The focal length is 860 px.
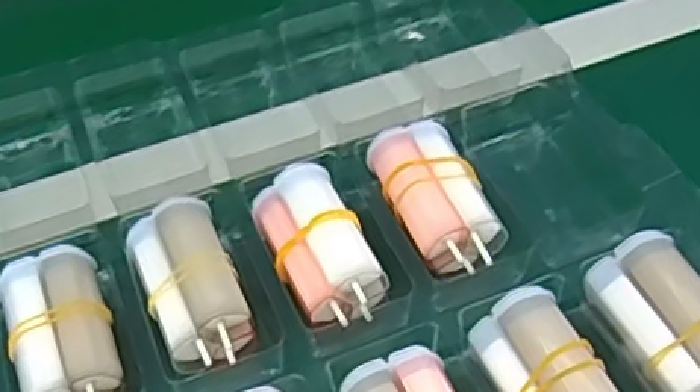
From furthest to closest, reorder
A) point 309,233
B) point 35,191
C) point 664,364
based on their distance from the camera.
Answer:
1. point 35,191
2. point 309,233
3. point 664,364

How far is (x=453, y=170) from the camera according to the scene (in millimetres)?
348

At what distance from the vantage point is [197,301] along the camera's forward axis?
31.0 cm

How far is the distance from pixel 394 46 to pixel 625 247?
18.4 cm

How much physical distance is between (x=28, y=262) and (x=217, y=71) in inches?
5.96

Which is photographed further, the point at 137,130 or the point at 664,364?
the point at 137,130

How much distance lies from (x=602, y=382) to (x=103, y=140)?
26.4 cm

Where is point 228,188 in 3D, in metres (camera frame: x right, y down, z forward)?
(-0.052, -0.003, 0.367)

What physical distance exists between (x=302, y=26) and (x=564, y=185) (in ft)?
0.519

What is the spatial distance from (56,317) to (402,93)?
199 mm

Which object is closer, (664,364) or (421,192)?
(664,364)

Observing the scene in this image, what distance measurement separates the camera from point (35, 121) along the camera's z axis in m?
0.417

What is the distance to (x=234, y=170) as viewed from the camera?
1.258 ft

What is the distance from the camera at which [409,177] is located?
1.135ft

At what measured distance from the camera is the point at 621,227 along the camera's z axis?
0.358m

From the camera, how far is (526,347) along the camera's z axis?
0.967 ft

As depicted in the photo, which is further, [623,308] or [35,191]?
[35,191]

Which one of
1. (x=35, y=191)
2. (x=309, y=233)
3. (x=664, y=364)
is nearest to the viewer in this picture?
(x=664, y=364)

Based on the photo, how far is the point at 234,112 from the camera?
438 millimetres

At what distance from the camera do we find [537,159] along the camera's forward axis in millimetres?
397

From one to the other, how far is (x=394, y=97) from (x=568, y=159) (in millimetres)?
90

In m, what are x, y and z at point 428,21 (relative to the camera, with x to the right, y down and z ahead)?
(0.042, -0.094, 0.462)

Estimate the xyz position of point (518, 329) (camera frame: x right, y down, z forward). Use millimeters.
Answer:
(59, 47, 299)
